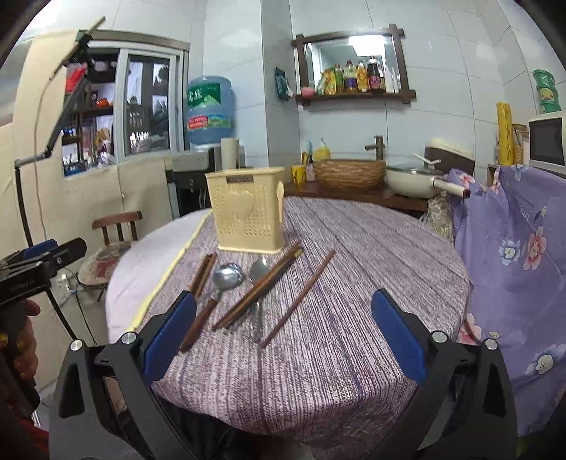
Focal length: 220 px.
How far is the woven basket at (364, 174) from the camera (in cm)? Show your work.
Actual size ≈ 12.9 cm
Edge pixels: (349, 159), (349, 188)
Apparent size = 188 - 159 = 29 px
Depth = focal length * actual size / apparent size = 220 * 12.9 / 29 = 97.9 cm
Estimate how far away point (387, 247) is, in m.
0.401
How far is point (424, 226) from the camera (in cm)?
48.8
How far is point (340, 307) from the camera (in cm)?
25.3
